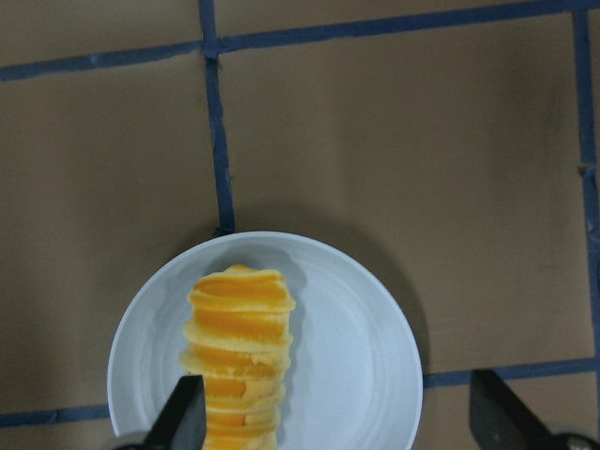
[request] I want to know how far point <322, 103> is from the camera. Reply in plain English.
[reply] Looks like 28.9cm.
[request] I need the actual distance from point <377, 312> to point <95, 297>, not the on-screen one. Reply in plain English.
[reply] They're about 19.3cm apart.
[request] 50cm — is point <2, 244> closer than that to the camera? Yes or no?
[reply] Yes
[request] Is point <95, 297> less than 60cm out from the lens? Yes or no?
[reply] Yes
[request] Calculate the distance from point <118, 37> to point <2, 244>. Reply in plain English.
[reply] approx 16.4cm
